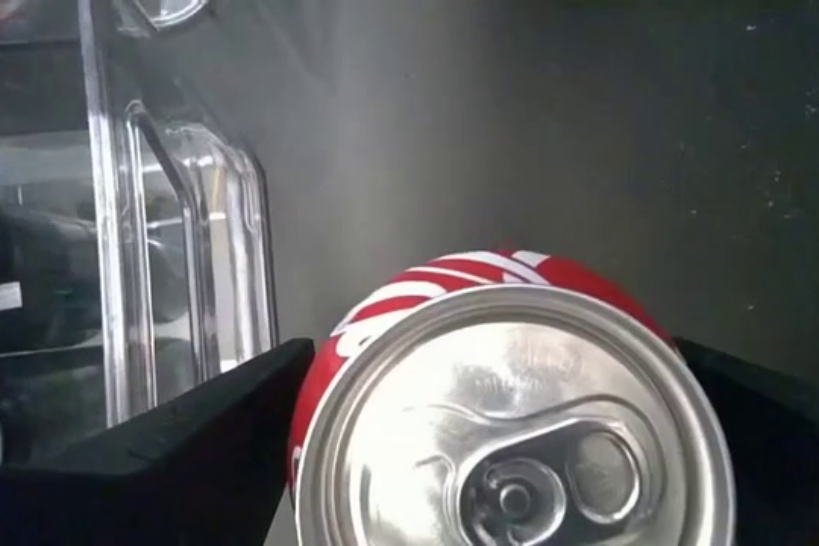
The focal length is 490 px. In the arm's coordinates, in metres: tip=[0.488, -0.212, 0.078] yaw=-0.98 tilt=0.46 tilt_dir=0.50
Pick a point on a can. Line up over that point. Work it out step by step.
Can: pixel (507, 422)
Going straight down, the gripper lands at: (491, 363)
Error right in the image ≈ -0.004 m
Error up in the image ≈ -0.006 m
Image right, in the arm's axes = (cos(yaw), sin(yaw)) = (cos(-0.98), sin(-0.98)) = (0.557, -0.830)
Image up, in the arm's axes = (-sin(yaw), cos(yaw)) = (0.830, 0.557)
Move = error right × image right + error up × image up = -0.004 × (0.557, -0.830) + (-0.006) × (0.830, 0.557) = (-0.007, 0.000) m
Target = tip + move = (0.488, -0.212) + (-0.007, 0.000) = (0.481, -0.212) m
Length of the move = √((-0.007)² + 0.000²) = 0.007 m
Already lined up (within 0.02 m)? 0.007 < 0.02, so yes
